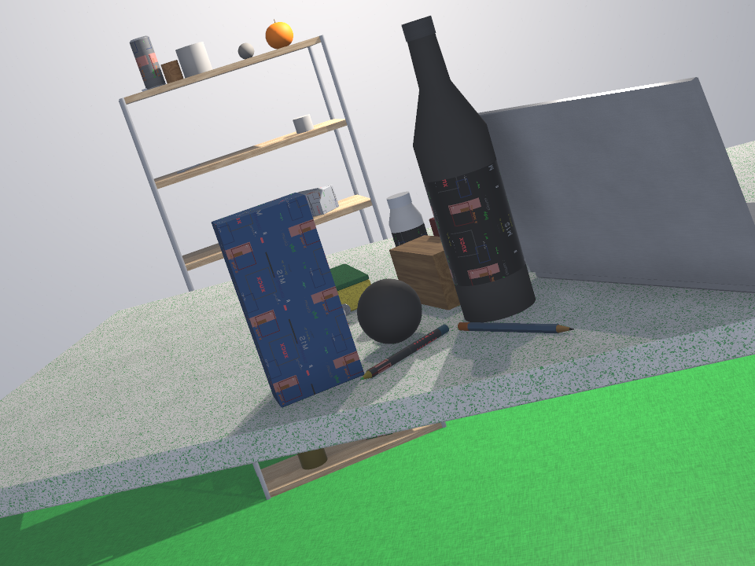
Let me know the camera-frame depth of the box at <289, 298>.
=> 90.0 cm
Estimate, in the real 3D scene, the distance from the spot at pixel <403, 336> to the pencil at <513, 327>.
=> 12.0 cm
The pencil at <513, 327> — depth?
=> 91.3 cm
